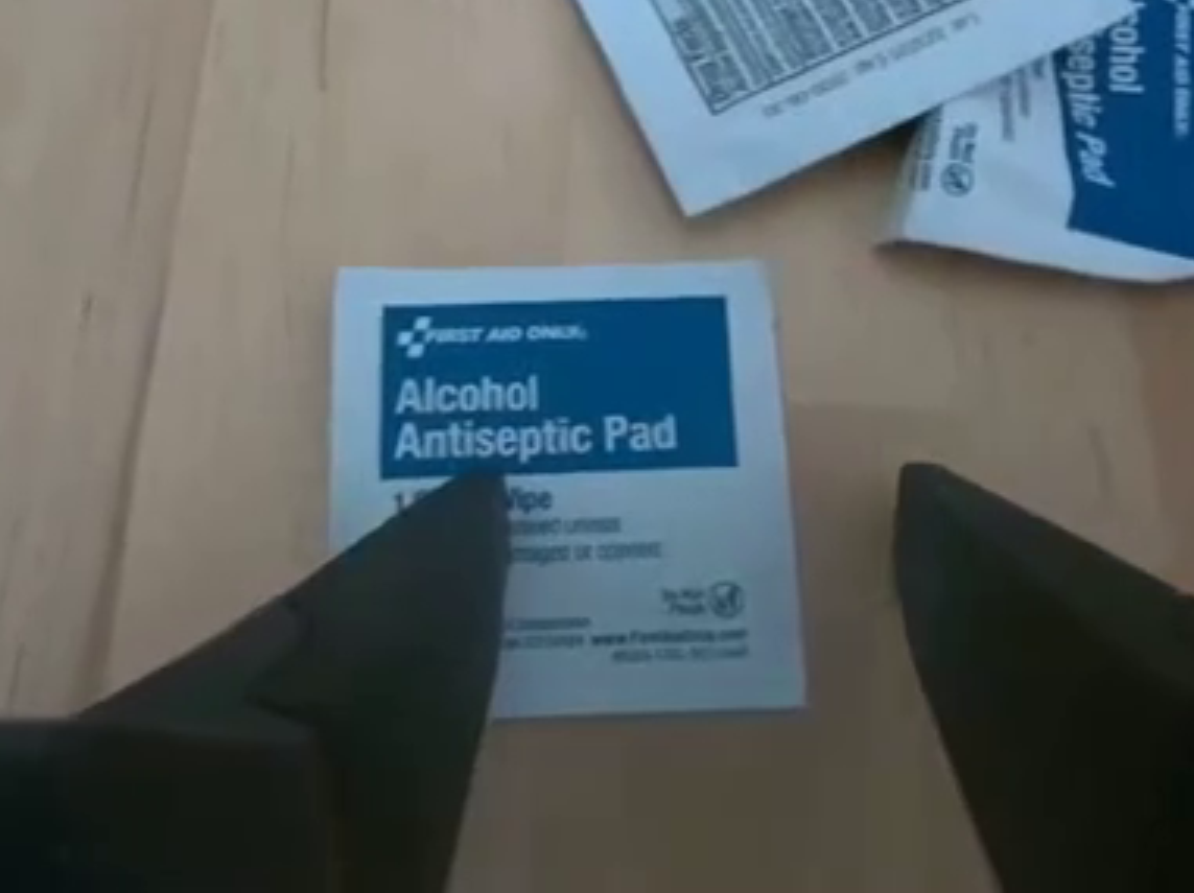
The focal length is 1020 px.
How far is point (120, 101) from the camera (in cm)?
11.0
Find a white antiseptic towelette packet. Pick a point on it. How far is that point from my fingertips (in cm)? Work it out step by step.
Where the fingertips would meet: pixel (710, 506), depth: about 10.9 cm
White antiseptic towelette packet: pixel (581, 377), depth: about 10.3 cm
Ahead = object depth - fingertip depth = 10.3 - 10.9 = -0.6 cm
Right of the fingertips: about -1.4 cm
Down from the fingertips: about -1.4 cm
Distance = sqrt(ahead^2 + right^2 + down^2) = sqrt((-0.6)^2 + (-1.4)^2 + (-1.4)^2) = 2.1 cm
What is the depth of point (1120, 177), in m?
0.109
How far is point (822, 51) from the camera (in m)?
0.112
